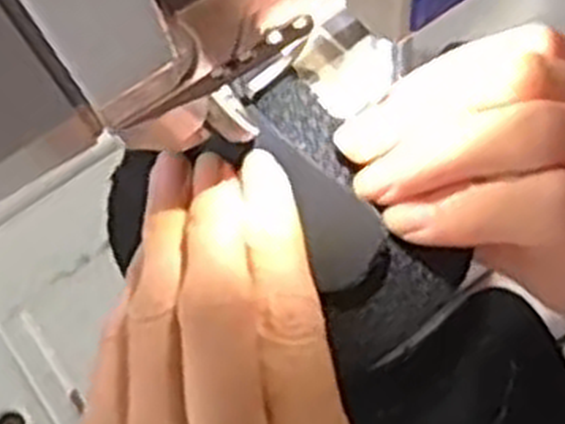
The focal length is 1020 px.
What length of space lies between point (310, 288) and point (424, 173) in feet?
0.12

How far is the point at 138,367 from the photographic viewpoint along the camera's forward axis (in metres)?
0.23

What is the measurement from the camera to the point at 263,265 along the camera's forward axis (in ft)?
0.79

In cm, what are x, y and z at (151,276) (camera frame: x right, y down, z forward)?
(-3.0, 1.4, 24.4)

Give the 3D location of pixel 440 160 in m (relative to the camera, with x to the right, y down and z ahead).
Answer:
(0.037, -0.012, 0.236)

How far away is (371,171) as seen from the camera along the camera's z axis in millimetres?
249

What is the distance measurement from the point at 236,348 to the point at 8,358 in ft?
0.77

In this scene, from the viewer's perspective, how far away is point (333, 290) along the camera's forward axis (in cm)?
24.7

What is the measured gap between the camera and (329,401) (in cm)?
23.0

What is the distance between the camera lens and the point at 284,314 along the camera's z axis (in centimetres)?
23.5

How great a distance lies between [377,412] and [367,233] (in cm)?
17.7

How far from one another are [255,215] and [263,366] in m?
0.04

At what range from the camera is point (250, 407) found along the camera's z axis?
0.22 meters

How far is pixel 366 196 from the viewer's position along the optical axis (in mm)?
249

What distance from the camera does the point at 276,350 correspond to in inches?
9.11

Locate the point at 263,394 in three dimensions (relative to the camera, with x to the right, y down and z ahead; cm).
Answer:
(-0.3, 3.9, 22.8)

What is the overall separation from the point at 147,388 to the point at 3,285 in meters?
0.23

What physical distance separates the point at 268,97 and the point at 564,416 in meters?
0.21
